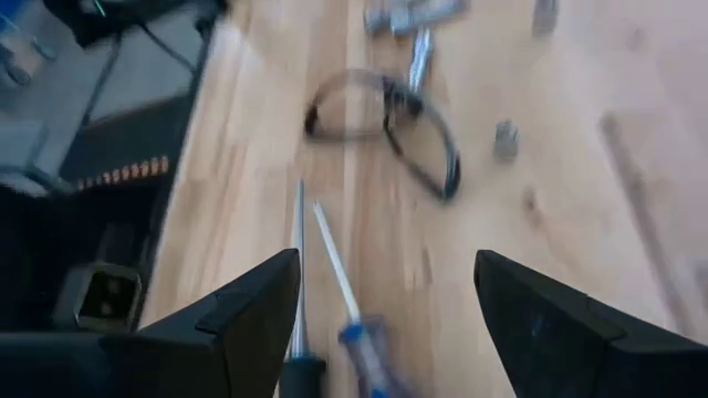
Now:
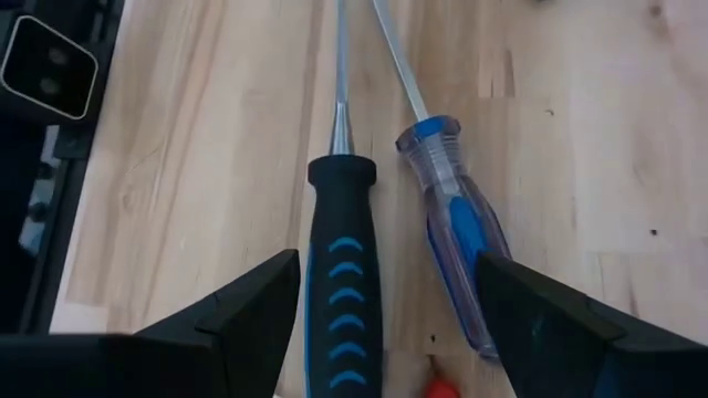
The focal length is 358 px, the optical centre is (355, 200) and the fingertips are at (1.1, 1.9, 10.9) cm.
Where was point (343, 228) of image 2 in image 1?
out of view
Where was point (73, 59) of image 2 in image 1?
[123, 285]
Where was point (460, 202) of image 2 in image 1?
[381, 392]
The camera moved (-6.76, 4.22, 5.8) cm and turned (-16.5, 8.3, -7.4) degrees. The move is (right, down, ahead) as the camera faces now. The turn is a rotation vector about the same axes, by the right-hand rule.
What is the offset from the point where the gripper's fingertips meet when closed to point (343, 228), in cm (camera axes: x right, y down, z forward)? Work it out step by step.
Match in image 1: out of view, so can't triangulate
Depth by eye ≈ 14.9 cm
Right of the camera = (x - centre x) * depth / focal length = (343 - 355) * 14.9 / 358 = -0.5 cm
Down from the camera = (y - centre y) * depth / focal length = (228 - 200) * 14.9 / 358 = 1.2 cm
From the fingertips = (right, down, depth) - fingertips = (-0.5, 1.2, 14.9) - (1.1, 1.9, 10.9) = (-1.6, -0.7, 4.0) cm
Is that point where the fingertips would close? no
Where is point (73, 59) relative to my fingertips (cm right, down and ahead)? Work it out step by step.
Match in image 1: (123, 285)
Lens distortion: small
Corrected for the turn = (123, 285) rotated by (16.5, -8.3, 7.4) degrees = (42, 147)
Disparity in y = 147 - 59 = 88 px
Pixels from centre = 147 - 200 = -53 px
Depth = (focal length * move down - pixels from centre * move ahead) / disparity = (358 * 4.22 - (-53) * 5.8) / 88 = (1510.76 - (-307.4)) / 88 = 1818.16 / 88 = 20.7 cm
Right of the camera ≈ -16.5 cm
Down from the camera ≈ -8.3 cm
From the fingertips = (right, down, depth) - fingertips = (-16.5, -8.3, 20.7) - (1.1, 1.9, 10.9) = (-17.6, -10.2, 9.8) cm
Is that point where the fingertips would close? no
